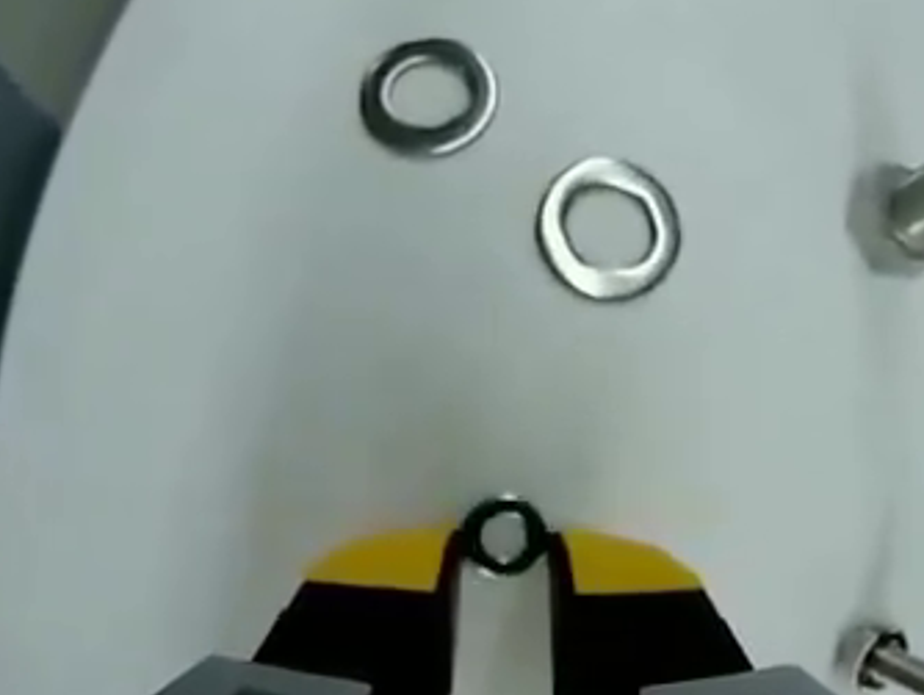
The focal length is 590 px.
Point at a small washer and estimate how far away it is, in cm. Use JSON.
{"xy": [416, 139], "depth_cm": 14.4}
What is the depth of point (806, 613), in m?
0.114
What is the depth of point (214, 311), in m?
0.134
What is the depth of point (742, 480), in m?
0.124
